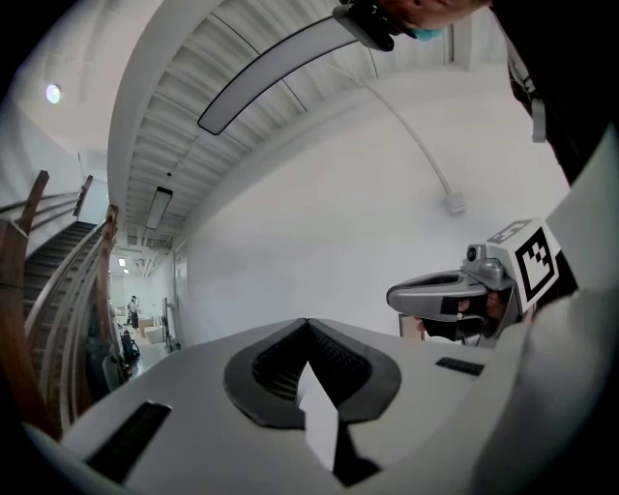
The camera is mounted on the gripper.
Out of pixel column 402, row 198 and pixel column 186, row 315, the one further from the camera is pixel column 186, row 315.
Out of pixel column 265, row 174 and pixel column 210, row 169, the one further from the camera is pixel column 210, row 169.
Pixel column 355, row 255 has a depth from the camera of 71cm.
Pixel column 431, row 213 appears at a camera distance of 54cm.
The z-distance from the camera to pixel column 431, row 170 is 55cm.
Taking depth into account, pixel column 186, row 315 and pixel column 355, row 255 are 286cm apart.
